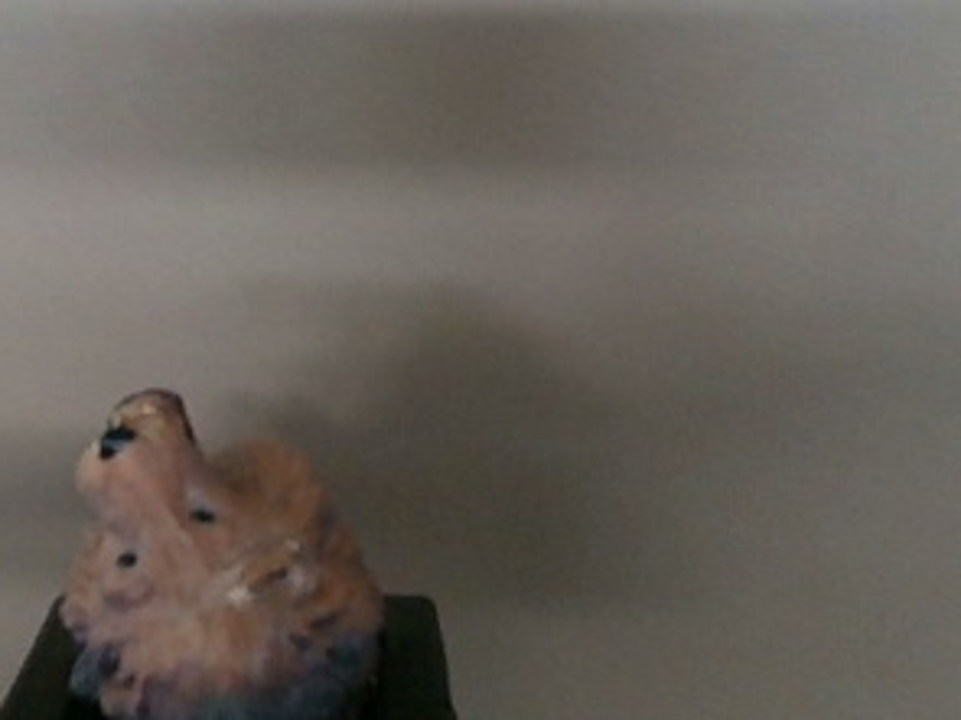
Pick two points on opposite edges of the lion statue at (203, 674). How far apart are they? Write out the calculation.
Physical size ≈ 3.2 cm
Opposite edges: (73, 674), (376, 674)
Size in the image = 376 − 73 = 303 px
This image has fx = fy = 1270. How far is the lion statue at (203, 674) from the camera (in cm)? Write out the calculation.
Depth = focal length × physical size / size in the image = 1270 × 3.2 / 303 = 13.4 cm
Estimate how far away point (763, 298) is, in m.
0.217
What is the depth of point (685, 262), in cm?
21.7
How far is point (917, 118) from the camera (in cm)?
20.6
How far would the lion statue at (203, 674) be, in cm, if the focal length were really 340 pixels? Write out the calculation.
Depth = focal length × physical size / size in the image = 340 × 3.2 / 303 = 3.6 cm
